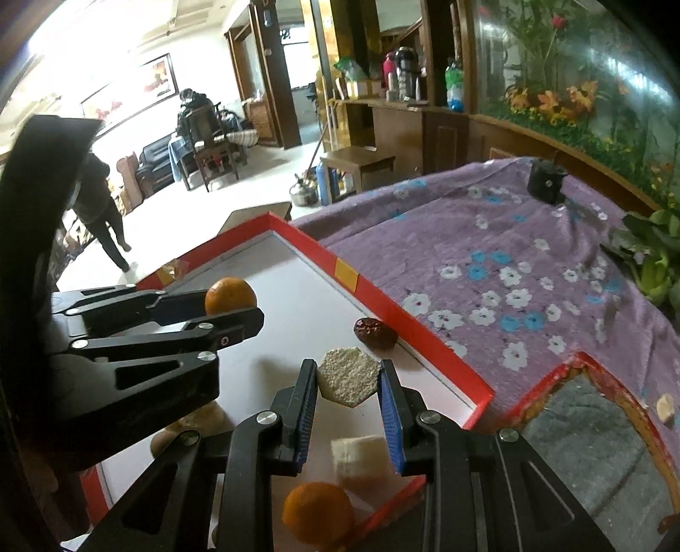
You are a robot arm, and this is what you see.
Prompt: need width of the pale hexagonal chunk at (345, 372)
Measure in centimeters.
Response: About 2.5 centimeters

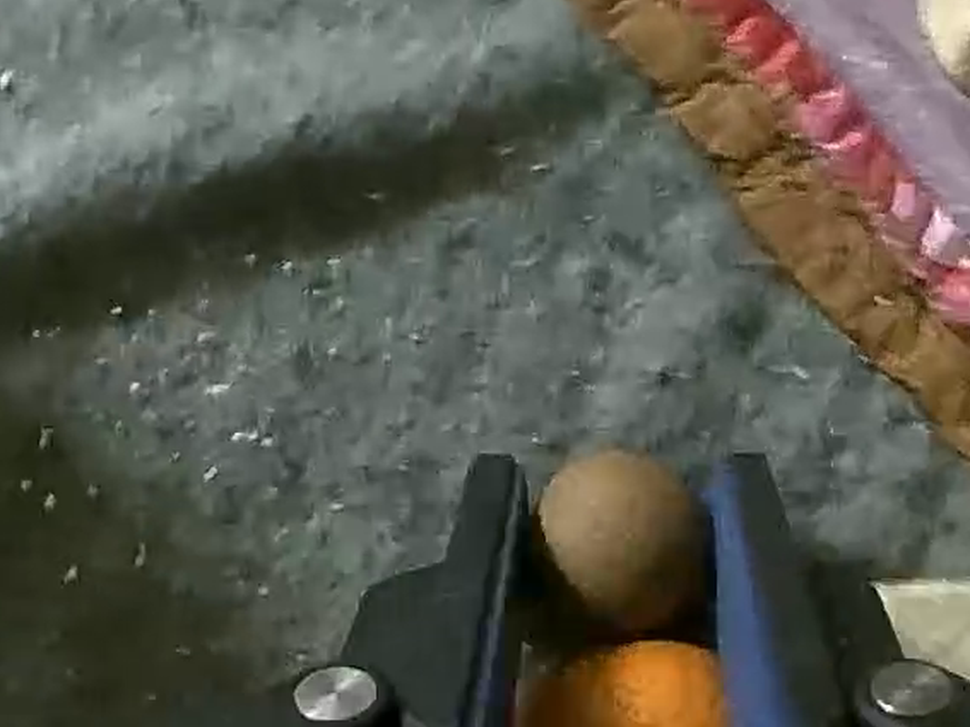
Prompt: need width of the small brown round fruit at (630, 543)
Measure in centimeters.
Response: About 1.7 centimeters

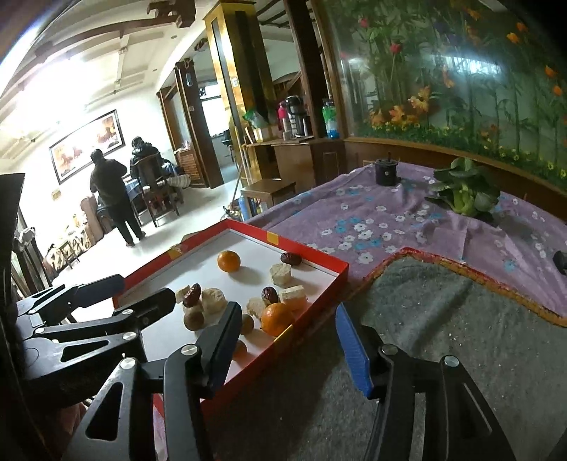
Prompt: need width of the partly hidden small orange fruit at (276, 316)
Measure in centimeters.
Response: About 3.3 centimeters

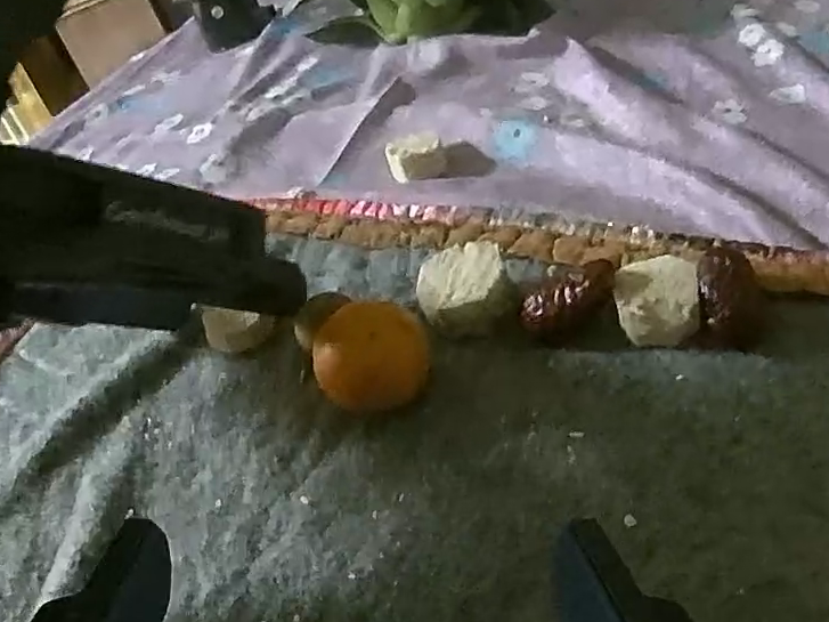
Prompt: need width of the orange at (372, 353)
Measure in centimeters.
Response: About 3.2 centimeters

